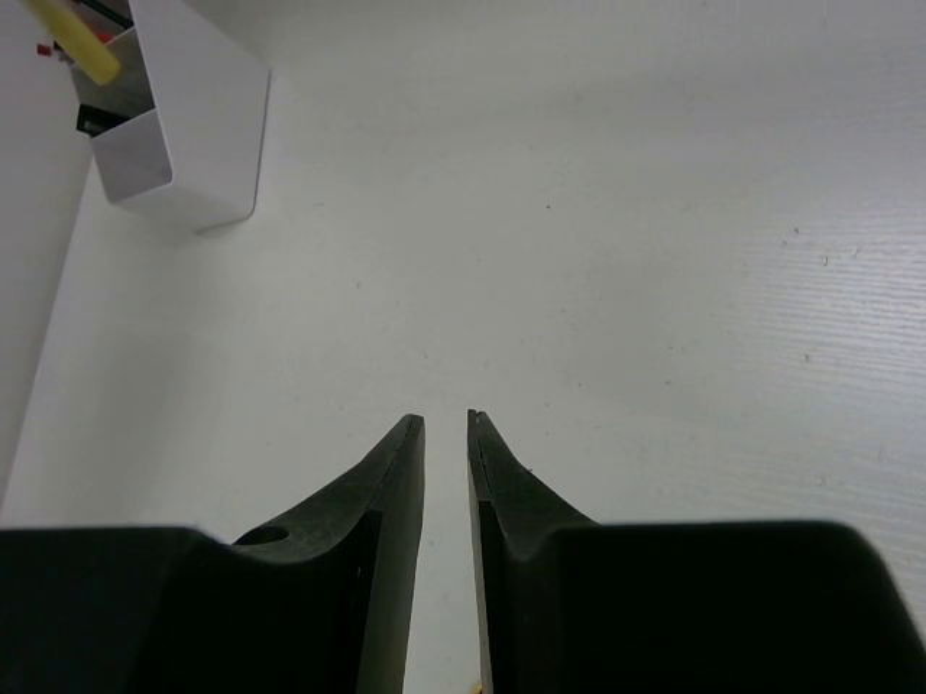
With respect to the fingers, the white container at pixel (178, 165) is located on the left.
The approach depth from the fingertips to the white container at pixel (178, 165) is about 0.28 m.
